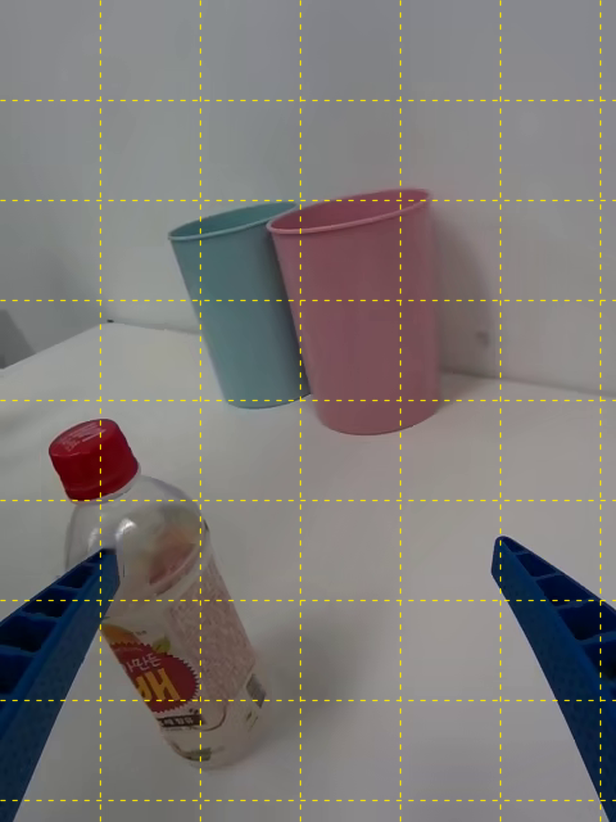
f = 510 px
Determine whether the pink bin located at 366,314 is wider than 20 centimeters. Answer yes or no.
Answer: no
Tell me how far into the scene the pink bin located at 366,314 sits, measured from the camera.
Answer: It's roughly 48.2 centimeters from the lens.
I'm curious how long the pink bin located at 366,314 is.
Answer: About 26.6 centimeters, I think.
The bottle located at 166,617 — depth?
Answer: Roughly 22.8 centimeters.
